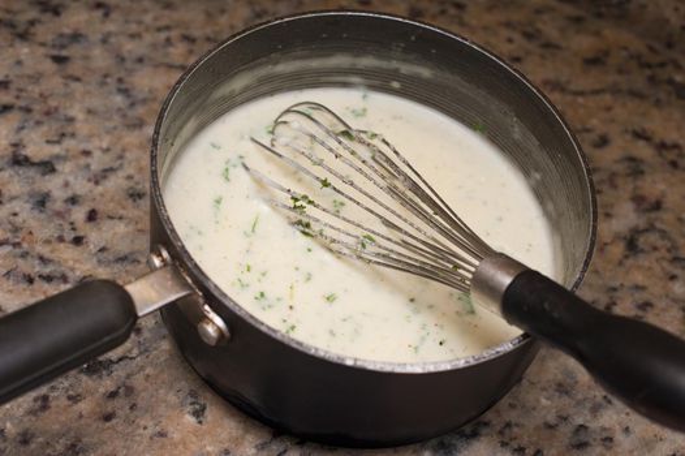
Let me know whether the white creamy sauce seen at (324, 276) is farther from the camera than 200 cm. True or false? False.
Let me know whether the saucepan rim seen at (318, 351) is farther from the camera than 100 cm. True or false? False.
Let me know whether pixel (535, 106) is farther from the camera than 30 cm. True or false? True.
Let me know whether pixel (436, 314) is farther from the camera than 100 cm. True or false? False.
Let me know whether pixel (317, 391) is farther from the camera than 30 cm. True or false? True.
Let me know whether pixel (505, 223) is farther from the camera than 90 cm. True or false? False.
